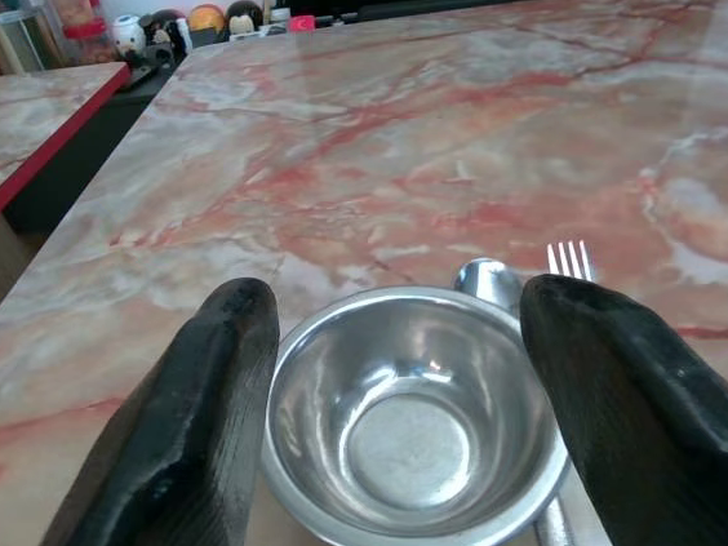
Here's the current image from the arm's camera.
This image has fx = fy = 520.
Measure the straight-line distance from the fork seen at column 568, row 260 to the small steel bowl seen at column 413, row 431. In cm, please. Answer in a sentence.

It's about 14.7 cm.

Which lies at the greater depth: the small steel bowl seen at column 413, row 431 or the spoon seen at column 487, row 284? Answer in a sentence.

The spoon sits farther back.

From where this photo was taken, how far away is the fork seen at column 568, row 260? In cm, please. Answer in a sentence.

The depth is 31.1 cm.

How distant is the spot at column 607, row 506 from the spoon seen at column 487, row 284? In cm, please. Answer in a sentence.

They're about 20.3 cm apart.

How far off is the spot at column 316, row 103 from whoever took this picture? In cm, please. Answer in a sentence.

The spot at column 316, row 103 sits about 56.2 cm away.

